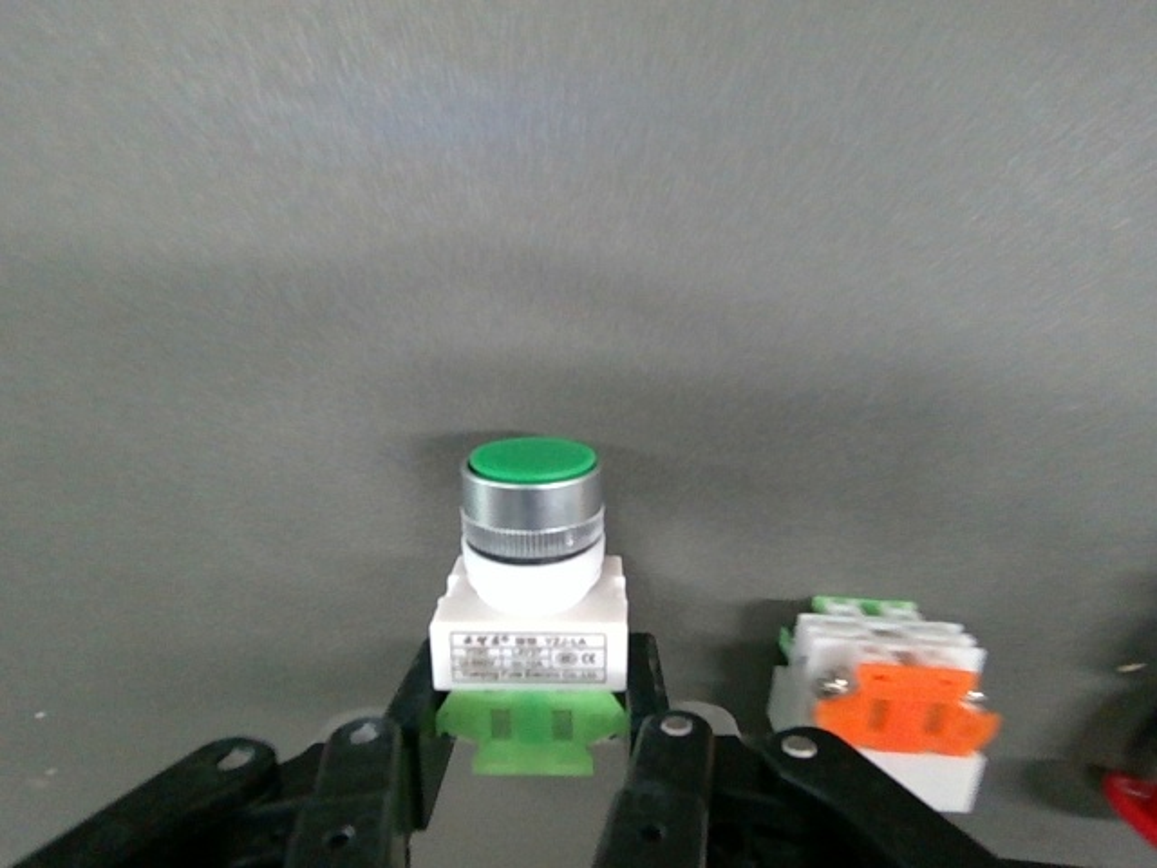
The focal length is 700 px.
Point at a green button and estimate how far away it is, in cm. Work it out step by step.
Position in the image: (525, 460)
Edge pixels: (469, 461), (595, 461)
Apparent size = 595 - 469 = 126 px
Real size ≈ 2.5 cm
Distance from the camera = focal length · real size / apparent size = 700 · 2.5 / 126 = 13.9 cm
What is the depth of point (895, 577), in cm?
16.4
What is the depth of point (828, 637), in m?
0.15
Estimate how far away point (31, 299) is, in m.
0.15
